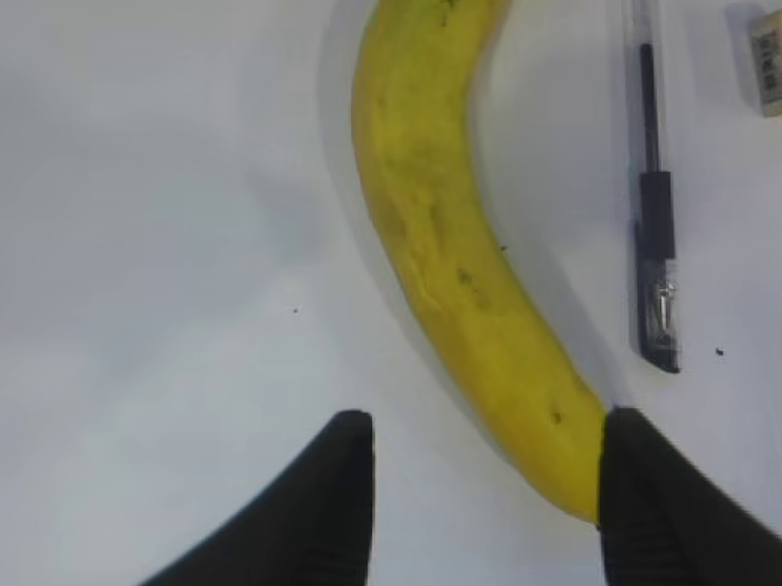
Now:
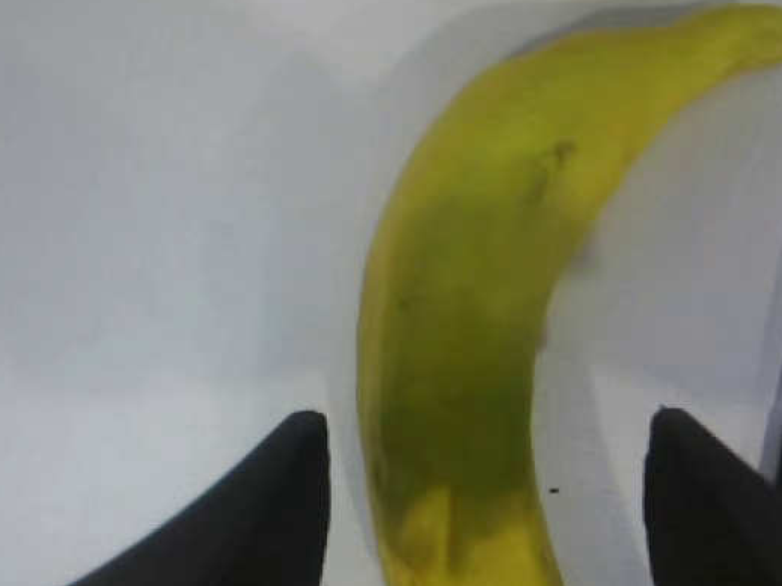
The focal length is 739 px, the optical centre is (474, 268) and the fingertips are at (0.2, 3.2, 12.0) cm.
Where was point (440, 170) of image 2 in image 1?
[384, 24]
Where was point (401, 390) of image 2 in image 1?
[388, 152]
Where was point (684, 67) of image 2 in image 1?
out of view
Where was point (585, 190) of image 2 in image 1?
[470, 24]
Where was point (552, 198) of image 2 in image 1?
[451, 27]
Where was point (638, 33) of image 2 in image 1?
out of view
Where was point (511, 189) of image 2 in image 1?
[426, 23]
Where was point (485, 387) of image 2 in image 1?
[439, 143]
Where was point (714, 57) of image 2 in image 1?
out of view
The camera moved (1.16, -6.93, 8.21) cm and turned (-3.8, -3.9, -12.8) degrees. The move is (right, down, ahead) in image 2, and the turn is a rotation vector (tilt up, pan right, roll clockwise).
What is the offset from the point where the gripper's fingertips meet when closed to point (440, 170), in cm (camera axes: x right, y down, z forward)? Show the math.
In image 1: (384, 24)
Lens distortion: small
With the camera's turn undone = (384, 24) rotated by (3.8, 3.9, 12.8) degrees = (496, -39)
Disparity in y = -39 − 170 = -209 px
Pixels from centre = -39 − 268 = -307 px
Depth = (focal length × move down − pixels from centre × move ahead) ÷ disparity = (739 × (-6.93) − (-307) × 8.21) ÷ (-209) = (-5121.27 − (-2520.47)) ÷ (-209) = -2600.8 ÷ (-209) = 12.4 cm
Right of the camera = (x − centre x) × depth ÷ focal length = (440 − 474) × 12.4 ÷ 739 = -0.6 cm
Down from the camera = (y − centre y) × depth ÷ focal length = (170 − 268) × 12.4 ÷ 739 = -1.6 cm
Offset = (right, down, depth) − fingertips = (-0.6, -1.6, 12.4) − (0.2, 3.2, 12.0) = (-0.8, -4.8, 0.4) cm
Between the fingers? no
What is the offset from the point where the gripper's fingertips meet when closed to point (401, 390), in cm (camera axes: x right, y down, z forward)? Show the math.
In image 1: (388, 152)
Lens distortion: small
With the camera's turn undone = (388, 152) rotated by (3.8, 3.9, 12.8) degrees = (471, 91)
Disparity in y = 91 − 390 = -299 px
Pixels from centre = 91 − 268 = -177 px
Depth = (focal length × move down − pixels from centre × move ahead) ÷ disparity = (739 × (-6.93) − (-177) × 8.21) ÷ (-299) = (-5121.27 − (-1453.17)) ÷ (-299) = -3668.1 ÷ (-299) = 12.3 cm
Right of the camera = (x − centre x) × depth ÷ focal length = (401 − 474) × 12.3 ÷ 739 = -1.2 cm
Down from the camera = (y − centre y) × depth ÷ focal length = (390 − 268) × 12.3 ÷ 739 = 2.0 cm
Offset = (right, down, depth) − fingertips = (-1.2, 2.0, 12.3) − (0.2, 3.2, 12.0) = (-1.4, -1.2, 0.3) cm
Between the fingers? maybe
